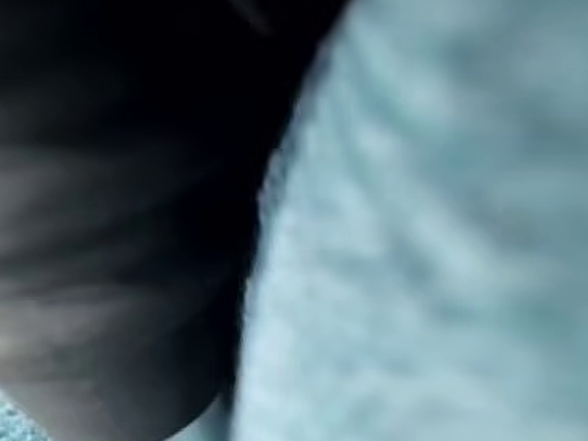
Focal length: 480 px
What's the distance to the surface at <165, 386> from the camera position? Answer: 2.5 in.
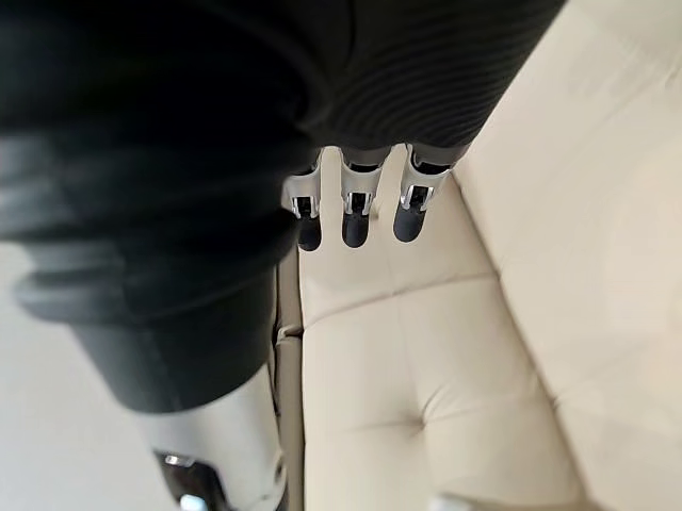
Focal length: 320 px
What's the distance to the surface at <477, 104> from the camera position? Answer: 2.8 in.
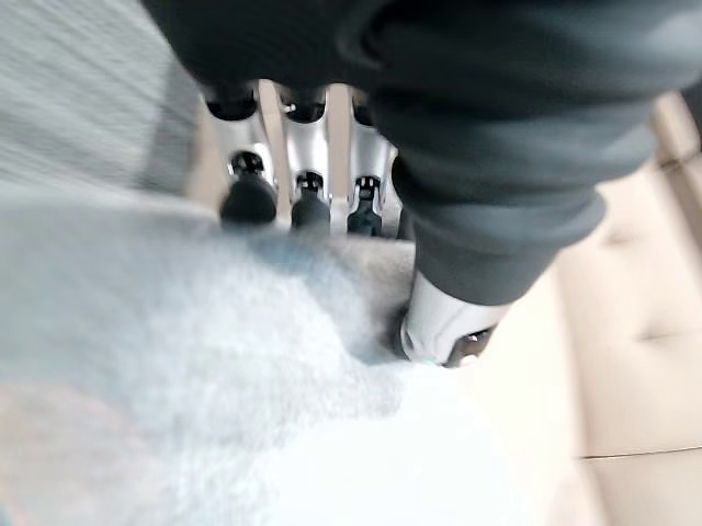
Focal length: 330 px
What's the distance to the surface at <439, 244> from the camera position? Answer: 2.8 in.
